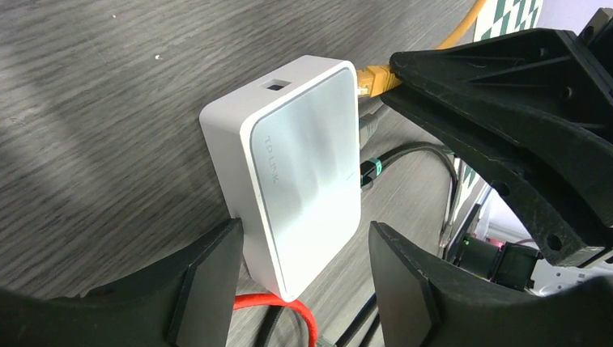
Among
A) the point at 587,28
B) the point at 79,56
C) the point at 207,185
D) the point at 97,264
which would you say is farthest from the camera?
the point at 587,28

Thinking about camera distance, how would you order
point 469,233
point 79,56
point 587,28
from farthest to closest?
point 469,233, point 587,28, point 79,56

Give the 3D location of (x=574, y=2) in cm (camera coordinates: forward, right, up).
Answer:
(55.9, 43.2, 27.5)

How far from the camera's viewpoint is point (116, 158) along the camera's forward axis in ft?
0.345

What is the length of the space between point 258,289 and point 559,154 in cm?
15.3

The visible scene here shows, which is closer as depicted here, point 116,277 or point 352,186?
point 116,277

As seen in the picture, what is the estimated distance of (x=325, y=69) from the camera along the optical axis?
140 mm

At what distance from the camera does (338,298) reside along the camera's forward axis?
0.908ft

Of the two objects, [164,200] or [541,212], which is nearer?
[164,200]

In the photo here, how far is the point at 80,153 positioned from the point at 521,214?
17.9 centimetres

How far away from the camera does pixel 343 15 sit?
0.561 ft

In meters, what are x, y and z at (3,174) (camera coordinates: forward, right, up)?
(0.085, -0.073, 0.000)

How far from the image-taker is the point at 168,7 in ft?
0.341

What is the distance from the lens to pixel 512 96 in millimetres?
160

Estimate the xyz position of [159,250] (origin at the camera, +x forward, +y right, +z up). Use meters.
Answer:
(0.127, -0.054, -0.028)

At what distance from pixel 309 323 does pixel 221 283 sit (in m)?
0.134

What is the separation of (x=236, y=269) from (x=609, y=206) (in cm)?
14.1

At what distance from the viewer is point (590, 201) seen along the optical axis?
0.132 meters

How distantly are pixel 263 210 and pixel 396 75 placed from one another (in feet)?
0.325

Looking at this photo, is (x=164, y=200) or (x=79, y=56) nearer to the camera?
(x=79, y=56)

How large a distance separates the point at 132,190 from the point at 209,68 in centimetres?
4.8

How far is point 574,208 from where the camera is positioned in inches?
5.80

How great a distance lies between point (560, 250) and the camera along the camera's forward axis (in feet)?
0.488
